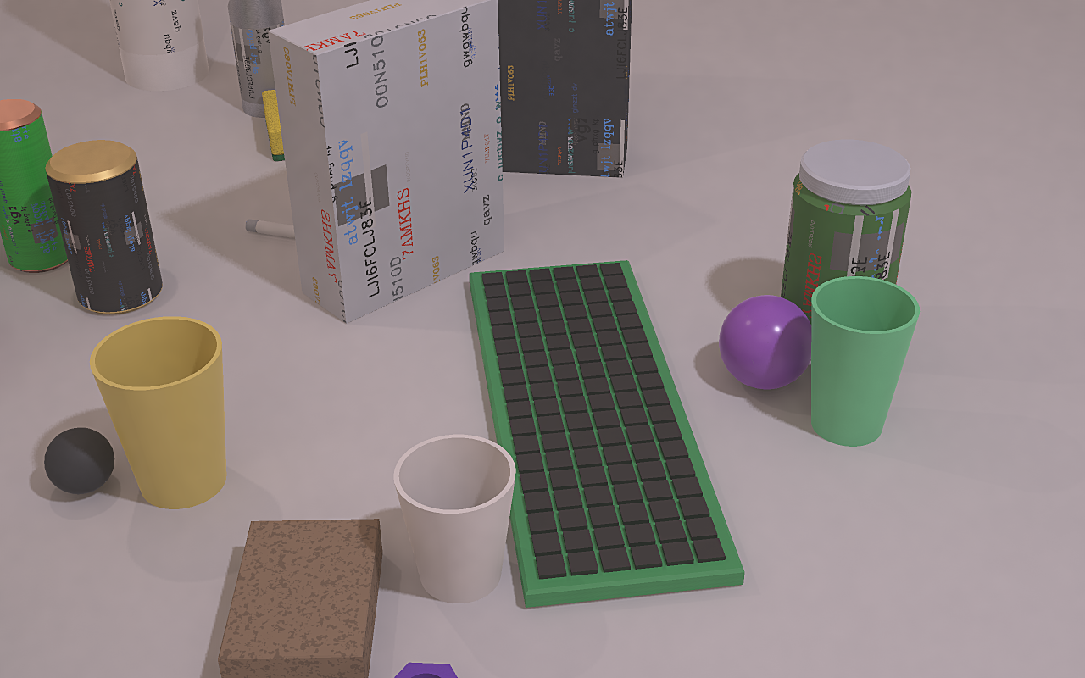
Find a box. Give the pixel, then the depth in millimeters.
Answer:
[391, 147], 967 millimeters

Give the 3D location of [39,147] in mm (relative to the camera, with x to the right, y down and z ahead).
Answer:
(-394, -150, 1026)

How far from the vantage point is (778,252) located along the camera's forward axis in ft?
3.59

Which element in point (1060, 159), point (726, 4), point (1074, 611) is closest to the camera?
point (1074, 611)

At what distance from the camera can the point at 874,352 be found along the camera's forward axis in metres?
0.83

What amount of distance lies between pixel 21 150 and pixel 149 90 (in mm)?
381

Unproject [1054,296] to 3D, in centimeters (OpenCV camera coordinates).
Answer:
(40.5, -3.4, 103.7)

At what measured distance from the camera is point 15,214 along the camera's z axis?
1042mm

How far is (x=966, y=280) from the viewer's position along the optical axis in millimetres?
1058

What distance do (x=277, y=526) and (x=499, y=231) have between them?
15.18 inches

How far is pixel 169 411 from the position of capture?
2.571ft

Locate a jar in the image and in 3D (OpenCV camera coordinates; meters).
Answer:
(845, 217), at (0.206, -0.083, 0.892)

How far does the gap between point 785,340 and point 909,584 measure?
0.635ft

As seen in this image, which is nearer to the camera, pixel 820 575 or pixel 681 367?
pixel 820 575

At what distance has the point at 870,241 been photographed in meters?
0.90

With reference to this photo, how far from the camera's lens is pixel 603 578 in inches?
30.08

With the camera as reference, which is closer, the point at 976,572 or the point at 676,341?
the point at 976,572

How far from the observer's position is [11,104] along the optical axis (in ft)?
3.38

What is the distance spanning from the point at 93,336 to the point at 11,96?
49.5 cm
